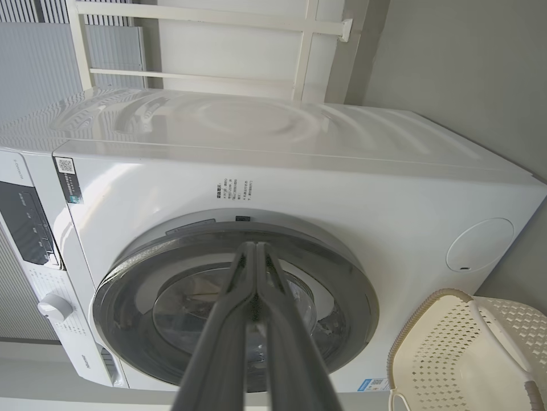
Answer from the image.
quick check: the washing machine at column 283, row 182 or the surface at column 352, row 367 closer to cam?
The washing machine at column 283, row 182.
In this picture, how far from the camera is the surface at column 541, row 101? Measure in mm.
420 mm.
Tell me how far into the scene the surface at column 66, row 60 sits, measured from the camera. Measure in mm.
871 mm.
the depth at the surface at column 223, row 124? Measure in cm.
44.7 cm.
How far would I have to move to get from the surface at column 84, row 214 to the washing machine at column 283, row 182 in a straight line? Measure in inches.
10.6 in.
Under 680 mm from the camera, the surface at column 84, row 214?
Yes.
